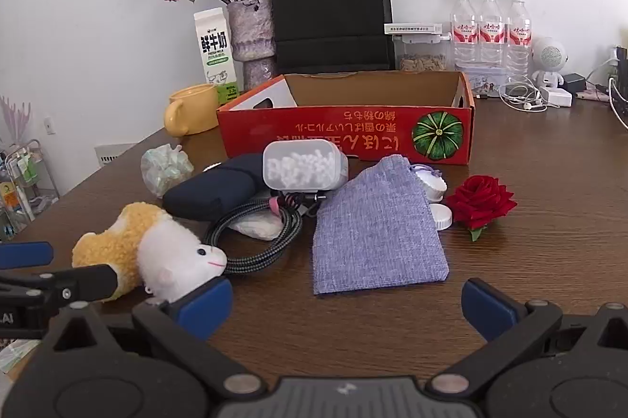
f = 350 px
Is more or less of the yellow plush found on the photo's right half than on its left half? Less.
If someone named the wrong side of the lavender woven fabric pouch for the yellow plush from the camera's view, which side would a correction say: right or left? Left.
